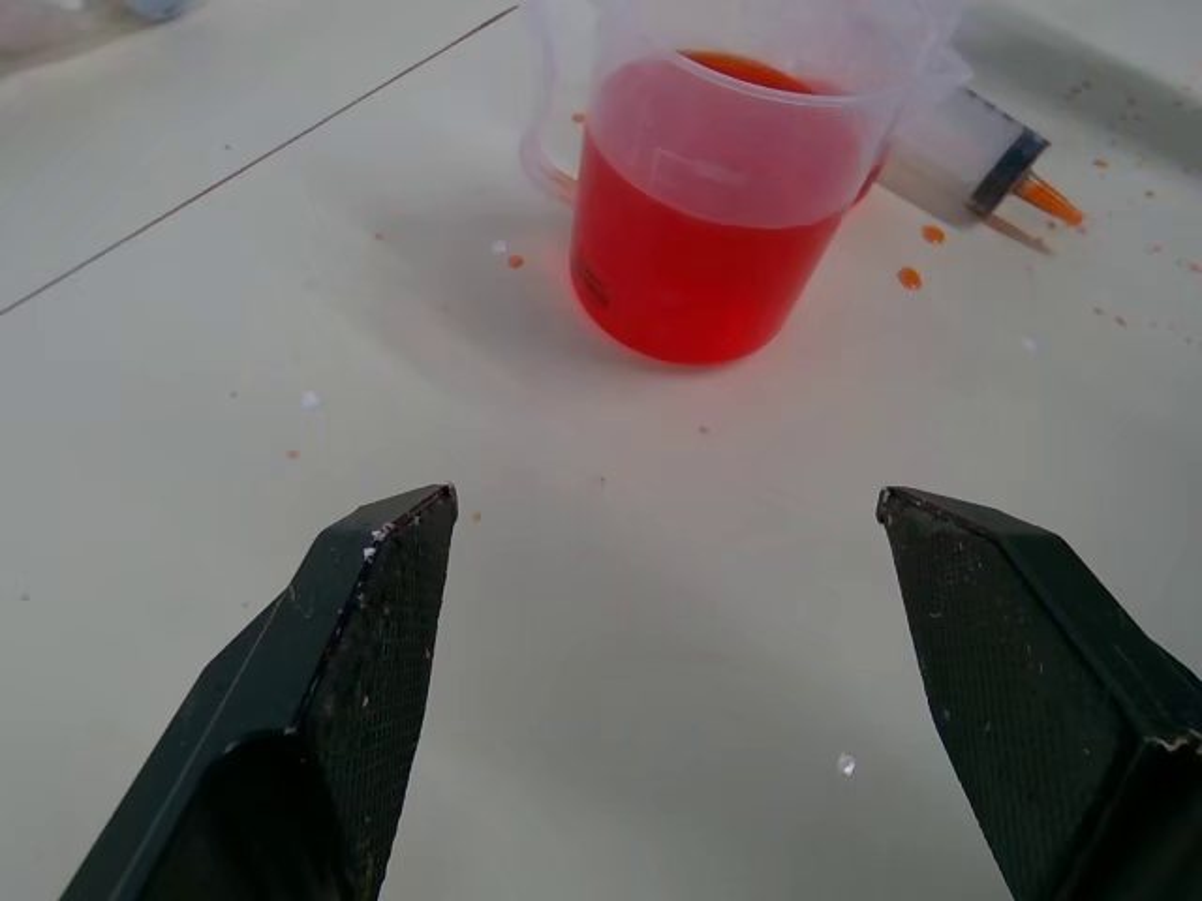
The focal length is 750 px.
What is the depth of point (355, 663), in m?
0.066
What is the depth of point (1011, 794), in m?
0.072
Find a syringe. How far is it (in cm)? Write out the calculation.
Position in the image: (973, 151)
Edge pixels: (976, 215), (1008, 115)
Size in pixels = sqrt((1008 - 976)**2 + (215 - 115)**2) = 105 px
True size ~ 4.1 cm
Distance from the camera = focal length * true size / size in pixels = 750 * 4.1 / 105 = 29.3 cm
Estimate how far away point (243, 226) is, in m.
0.249
